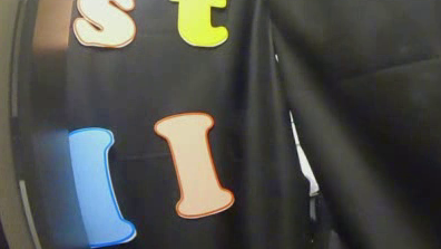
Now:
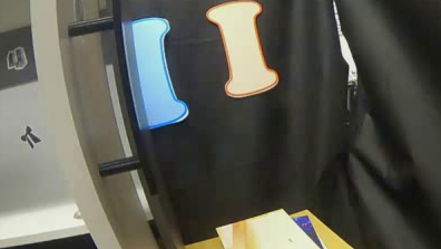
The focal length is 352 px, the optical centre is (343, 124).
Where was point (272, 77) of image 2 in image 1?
[227, 197]
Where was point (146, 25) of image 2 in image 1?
[87, 135]
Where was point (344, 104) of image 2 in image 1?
[307, 221]
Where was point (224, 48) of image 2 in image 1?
[174, 165]
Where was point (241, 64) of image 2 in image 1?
[192, 182]
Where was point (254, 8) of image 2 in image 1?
[205, 121]
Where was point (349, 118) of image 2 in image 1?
[313, 235]
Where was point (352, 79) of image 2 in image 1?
[314, 195]
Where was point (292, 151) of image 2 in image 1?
out of view
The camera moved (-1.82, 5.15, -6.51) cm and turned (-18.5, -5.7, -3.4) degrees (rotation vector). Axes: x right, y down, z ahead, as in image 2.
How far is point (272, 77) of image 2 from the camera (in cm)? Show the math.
In image 1: (227, 197)
Lens distortion: too large to triangulate
Depth ≈ 101.8 cm
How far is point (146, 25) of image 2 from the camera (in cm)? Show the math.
In image 1: (87, 135)
Lens distortion: too large to triangulate
Depth ≈ 72.3 cm
